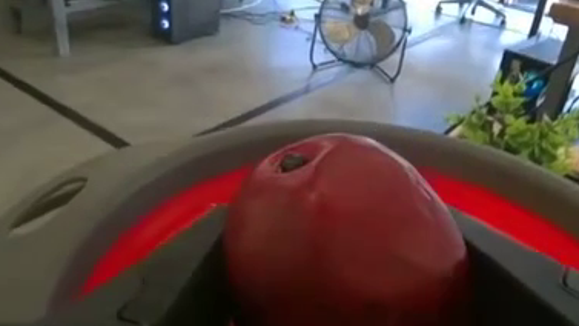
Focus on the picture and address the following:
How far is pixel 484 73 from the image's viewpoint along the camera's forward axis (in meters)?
3.213

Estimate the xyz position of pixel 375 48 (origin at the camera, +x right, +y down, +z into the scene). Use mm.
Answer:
(525, -699, 3003)

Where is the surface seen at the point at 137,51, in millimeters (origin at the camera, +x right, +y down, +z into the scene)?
(-965, -708, 3132)

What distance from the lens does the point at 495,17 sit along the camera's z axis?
13.729 feet

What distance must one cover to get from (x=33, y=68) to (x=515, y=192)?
3.069m

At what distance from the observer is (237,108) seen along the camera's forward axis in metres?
2.536

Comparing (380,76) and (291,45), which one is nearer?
(380,76)

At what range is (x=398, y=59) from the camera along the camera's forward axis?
3.130 meters

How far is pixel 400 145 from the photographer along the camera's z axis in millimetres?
216

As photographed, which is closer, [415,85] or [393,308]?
[393,308]

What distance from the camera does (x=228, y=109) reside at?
2512 millimetres

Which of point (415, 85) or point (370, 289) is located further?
point (415, 85)

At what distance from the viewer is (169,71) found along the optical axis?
289.6 cm

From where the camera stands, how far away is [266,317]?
0.080 metres

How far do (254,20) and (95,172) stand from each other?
386.5 centimetres

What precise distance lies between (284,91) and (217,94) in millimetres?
378

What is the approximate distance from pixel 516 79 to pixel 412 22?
6.978 ft

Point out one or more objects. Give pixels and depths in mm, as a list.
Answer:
- red fruit (340, 262): 75 mm
